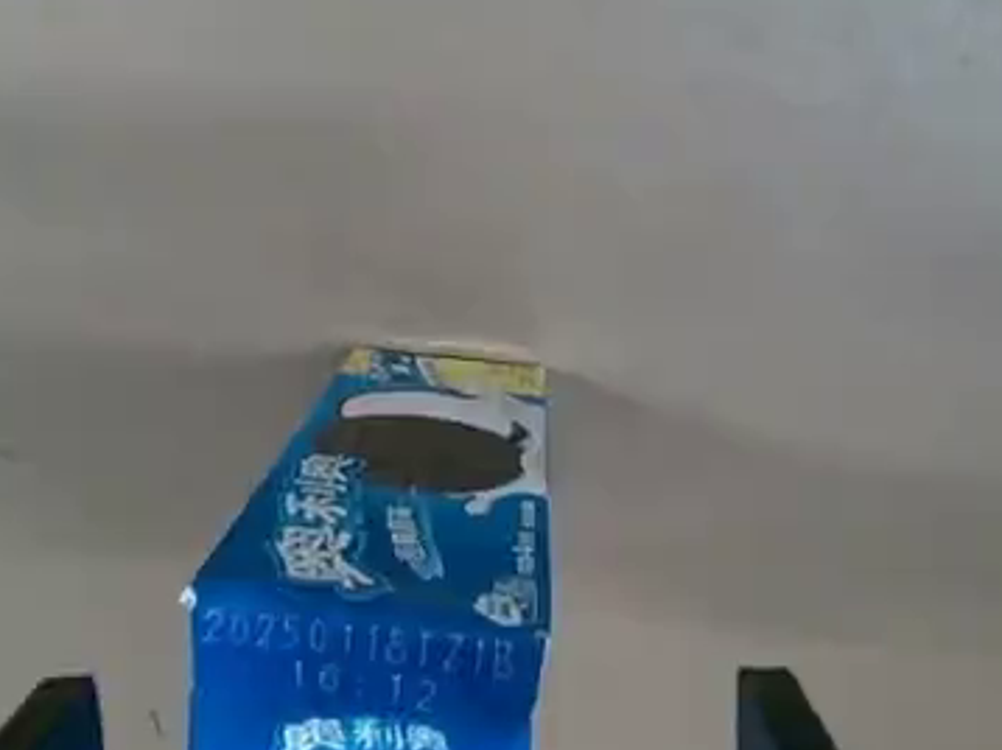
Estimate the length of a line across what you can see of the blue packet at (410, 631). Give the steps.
Actual size ≈ 5.8 cm
Edges: (193, 617), (547, 640)
Size in pixels = √((547 - 193)² + (640 - 617)²) = 355 px
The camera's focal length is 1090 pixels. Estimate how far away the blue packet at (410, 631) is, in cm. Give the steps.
Distance from the camera = focal length · actual size / size in pixels = 1090 · 5.8 / 355 = 17.8 cm
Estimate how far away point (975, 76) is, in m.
0.32
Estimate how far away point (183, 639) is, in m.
0.37
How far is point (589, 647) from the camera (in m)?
0.36
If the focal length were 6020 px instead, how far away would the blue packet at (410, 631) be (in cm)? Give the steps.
Distance from the camera = focal length · actual size / size in pixels = 6020 · 5.8 / 355 = 98.4 cm
